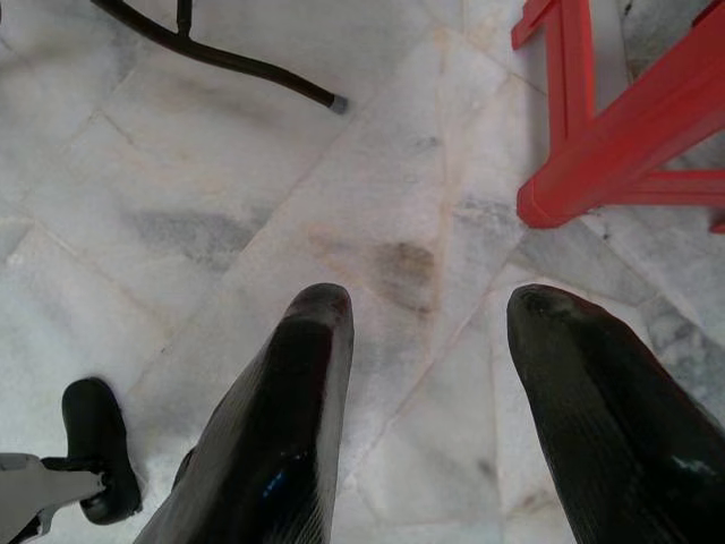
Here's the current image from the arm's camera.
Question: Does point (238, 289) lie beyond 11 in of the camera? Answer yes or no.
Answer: Yes

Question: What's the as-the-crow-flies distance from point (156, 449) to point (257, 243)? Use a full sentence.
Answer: The estimated distance from point (257, 243) to point (156, 449) is 12.7 in.

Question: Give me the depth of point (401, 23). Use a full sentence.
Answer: Looking through the camera, point (401, 23) is about 28.9 in away.

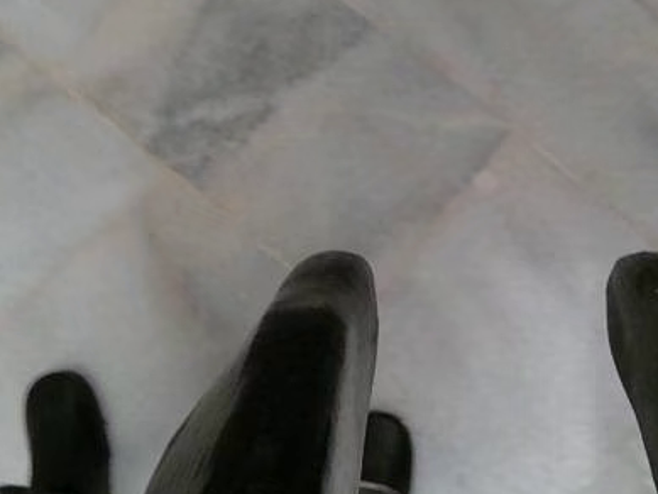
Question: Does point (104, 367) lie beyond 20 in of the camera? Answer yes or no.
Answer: Yes

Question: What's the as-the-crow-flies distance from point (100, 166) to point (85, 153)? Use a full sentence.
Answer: The estimated distance from point (85, 153) to point (100, 166) is 0.9 in.

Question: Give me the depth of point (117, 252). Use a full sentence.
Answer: Looking through the camera, point (117, 252) is about 28.0 in away.

